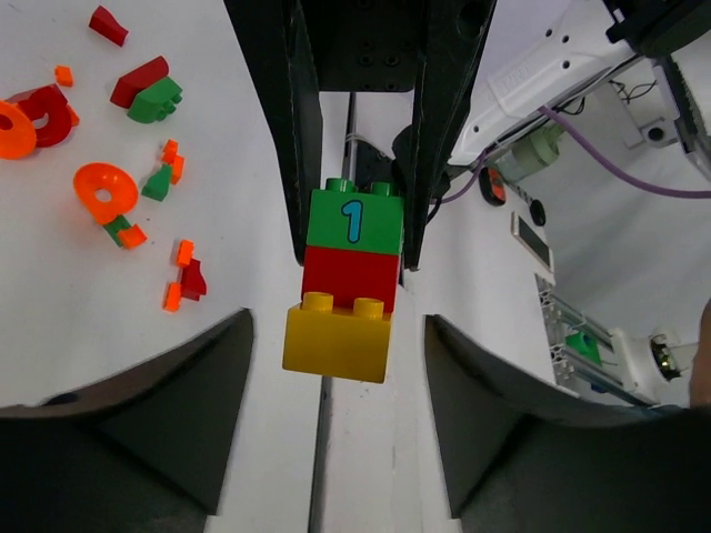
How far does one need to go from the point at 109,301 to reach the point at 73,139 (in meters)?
0.149

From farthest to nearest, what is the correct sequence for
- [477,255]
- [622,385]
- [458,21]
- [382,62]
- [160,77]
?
1. [622,385]
2. [477,255]
3. [160,77]
4. [382,62]
5. [458,21]

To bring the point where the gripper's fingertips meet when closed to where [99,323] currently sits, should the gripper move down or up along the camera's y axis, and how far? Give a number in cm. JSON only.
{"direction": "down", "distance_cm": 2.4}

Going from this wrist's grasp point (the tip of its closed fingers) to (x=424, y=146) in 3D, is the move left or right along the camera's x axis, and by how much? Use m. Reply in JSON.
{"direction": "right", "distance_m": 0.027}

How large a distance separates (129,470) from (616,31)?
0.463 metres

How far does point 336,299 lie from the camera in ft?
0.472

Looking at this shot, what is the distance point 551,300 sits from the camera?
0.882m

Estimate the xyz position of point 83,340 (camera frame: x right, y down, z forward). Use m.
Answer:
(-0.199, 0.052, 0.317)

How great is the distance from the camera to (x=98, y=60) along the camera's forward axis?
0.416 meters

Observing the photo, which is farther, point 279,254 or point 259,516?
point 279,254

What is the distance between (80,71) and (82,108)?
4.2 centimetres

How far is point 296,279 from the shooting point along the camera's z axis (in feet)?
1.560

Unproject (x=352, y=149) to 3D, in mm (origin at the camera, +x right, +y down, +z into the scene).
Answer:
(-2, -175, 636)

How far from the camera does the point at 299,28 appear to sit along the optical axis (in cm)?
12.6

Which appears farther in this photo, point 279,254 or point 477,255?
point 477,255

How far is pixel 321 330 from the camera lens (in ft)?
0.428

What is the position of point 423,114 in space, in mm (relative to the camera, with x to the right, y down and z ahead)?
(20, -45, 126)

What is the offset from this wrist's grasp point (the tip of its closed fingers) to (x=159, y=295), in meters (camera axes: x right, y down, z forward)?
(-0.159, 0.005, 0.218)

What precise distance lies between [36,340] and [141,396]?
0.287m

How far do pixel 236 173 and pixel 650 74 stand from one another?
73.4 centimetres

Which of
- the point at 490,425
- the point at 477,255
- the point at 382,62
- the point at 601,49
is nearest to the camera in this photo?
the point at 490,425

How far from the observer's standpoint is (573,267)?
54.96 inches

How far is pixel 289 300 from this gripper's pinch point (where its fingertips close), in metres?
0.314

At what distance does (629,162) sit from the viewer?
103.5 centimetres

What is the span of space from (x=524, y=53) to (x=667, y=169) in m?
0.846

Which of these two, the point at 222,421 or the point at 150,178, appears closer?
the point at 222,421

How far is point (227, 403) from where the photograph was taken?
4.83 inches
